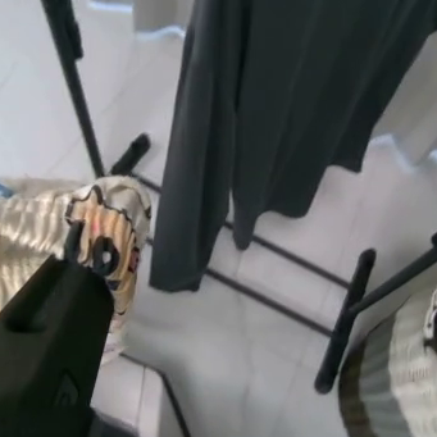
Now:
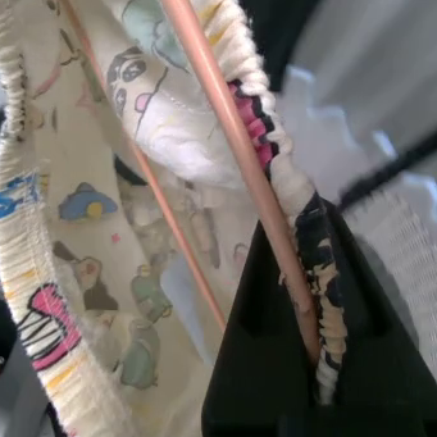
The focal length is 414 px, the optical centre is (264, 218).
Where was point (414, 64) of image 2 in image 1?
out of view
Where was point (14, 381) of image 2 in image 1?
out of view
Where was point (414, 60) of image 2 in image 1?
out of view
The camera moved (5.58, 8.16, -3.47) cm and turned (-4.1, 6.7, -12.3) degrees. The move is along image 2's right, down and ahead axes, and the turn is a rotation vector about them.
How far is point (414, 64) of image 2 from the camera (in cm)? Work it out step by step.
Match in image 1: out of view, so can't triangulate
Depth by eye ~ 113.8 cm
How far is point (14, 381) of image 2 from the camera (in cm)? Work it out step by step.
Match in image 1: out of view, so can't triangulate
Depth by eye ~ 63.3 cm
